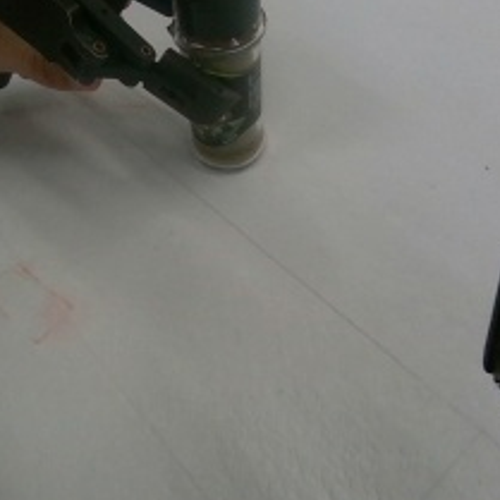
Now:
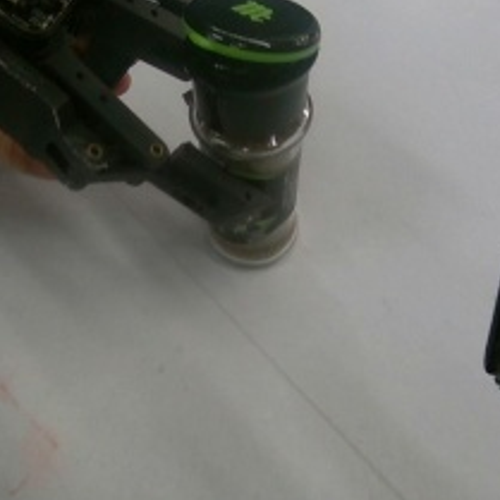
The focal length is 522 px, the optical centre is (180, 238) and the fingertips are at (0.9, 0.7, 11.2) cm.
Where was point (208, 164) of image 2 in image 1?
[187, 65]
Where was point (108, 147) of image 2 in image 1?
[110, 45]
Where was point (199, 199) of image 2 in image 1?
[181, 93]
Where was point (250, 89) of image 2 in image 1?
out of view
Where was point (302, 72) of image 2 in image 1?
out of view
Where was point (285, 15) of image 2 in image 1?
out of view
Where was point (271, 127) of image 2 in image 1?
[234, 29]
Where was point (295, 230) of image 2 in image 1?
[263, 140]
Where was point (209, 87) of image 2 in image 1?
out of view
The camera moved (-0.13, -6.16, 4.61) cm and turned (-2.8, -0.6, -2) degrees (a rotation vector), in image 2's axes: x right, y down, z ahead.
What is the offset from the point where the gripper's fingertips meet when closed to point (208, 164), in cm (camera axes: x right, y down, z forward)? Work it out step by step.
Match in image 1: (187, 65)
Lens distortion: small
Corrected for the turn = (187, 65) rotated by (2.8, 0.6, 2) degrees = (199, 37)
Shift in y = 37 - 164 = -127 px
Pixels from centre = 37 - 238 = -201 px
Depth = (focal length * move down - pixels from centre * move ahead) / shift = (522 * (-6.16) - (-201) * 4.61) / (-127) = (-3215.52 - (-926.61)) / (-127) = -2288.91 / (-127) = 18.0 cm
Right of the camera = (x - centre x) * depth / focal length = (208 - 180) * 18.0 / 522 = 1.0 cm
Down from the camera = (y - centre y) * depth / focal length = (164 - 238) * 18.0 / 522 = -2.6 cm
Offset = (right, down, depth) - fingertips = (1.0, -2.6, 18.0) - (0.9, 0.7, 11.2) = (0.1, -3.3, 6.8) cm
Would closing now pinch that exact spot? no
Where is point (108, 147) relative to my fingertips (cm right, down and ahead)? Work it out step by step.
Match in image 1: (110, 45)
Lens distortion: small
Corrected for the turn = (110, 45) rotated by (2.8, 0.6, 2) degrees = (122, 13)
Shift in y = 13 - 147 = -134 px
Pixels from centre = 13 - 238 = -225 px
Depth = (focal length * move down - pixels from centre * move ahead) / shift = (522 * (-6.16) - (-225) * 4.61) / (-134) = (-3215.52 - (-1037.25)) / (-134) = -2178.27 / (-134) = 16.3 cm
Right of the camera = (x - centre x) * depth / focal length = (108 - 180) * 16.3 / 522 = -2.2 cm
Down from the camera = (y - centre y) * depth / focal length = (147 - 238) * 16.3 / 522 = -2.8 cm
Offset = (right, down, depth) - fingertips = (-2.2, -2.8, 16.3) - (0.9, 0.7, 11.2) = (-3.1, -3.5, 5.1) cm
Would closing now pinch that exact spot? no
